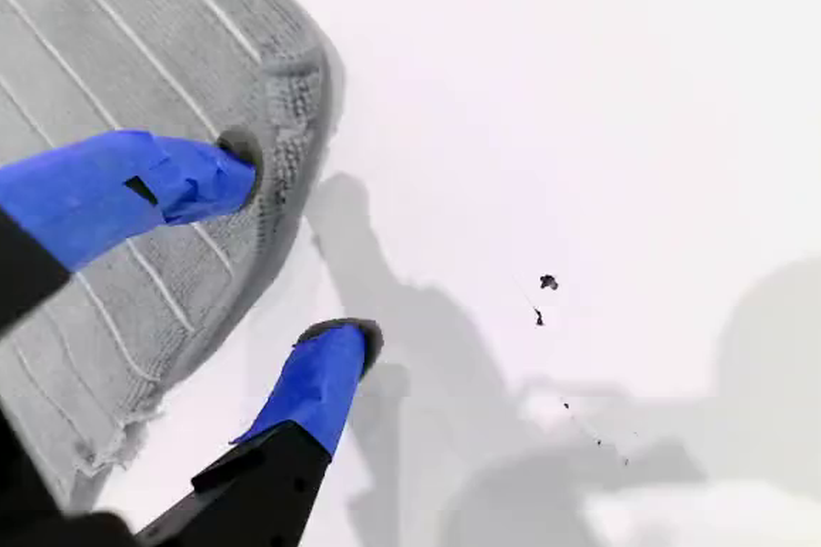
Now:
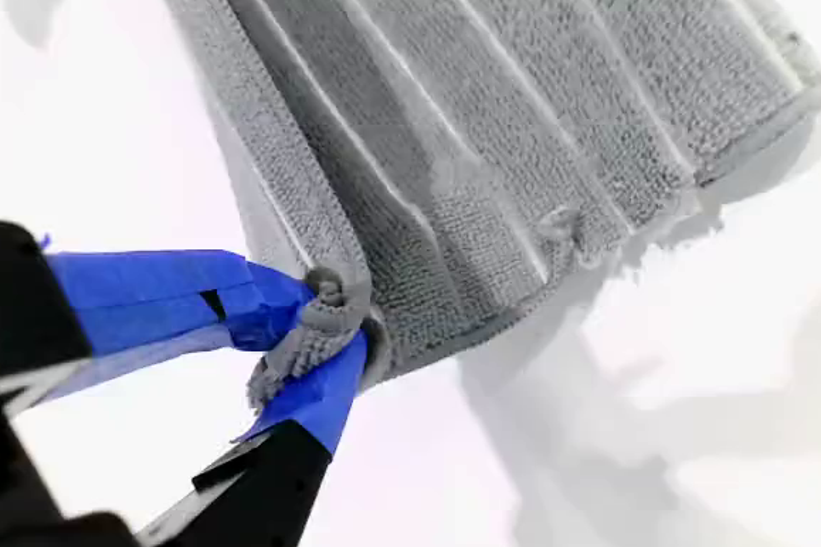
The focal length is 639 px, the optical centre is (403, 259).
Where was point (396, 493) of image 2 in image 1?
out of view
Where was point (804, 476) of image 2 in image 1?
out of view
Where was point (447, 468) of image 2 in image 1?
out of view
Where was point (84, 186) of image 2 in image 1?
out of view
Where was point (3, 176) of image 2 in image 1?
out of view
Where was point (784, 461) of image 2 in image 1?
out of view
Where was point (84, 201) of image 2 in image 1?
out of view
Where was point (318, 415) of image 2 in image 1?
on the gripper
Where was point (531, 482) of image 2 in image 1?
out of view
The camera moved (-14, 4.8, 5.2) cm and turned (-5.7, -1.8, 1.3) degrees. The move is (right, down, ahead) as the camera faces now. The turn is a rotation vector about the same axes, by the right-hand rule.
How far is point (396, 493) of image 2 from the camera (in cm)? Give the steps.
Match in image 1: out of view, so can't triangulate
Depth ≈ 23.8 cm
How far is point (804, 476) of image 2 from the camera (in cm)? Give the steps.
Match in image 1: out of view, so can't triangulate
Depth ≈ 16.2 cm
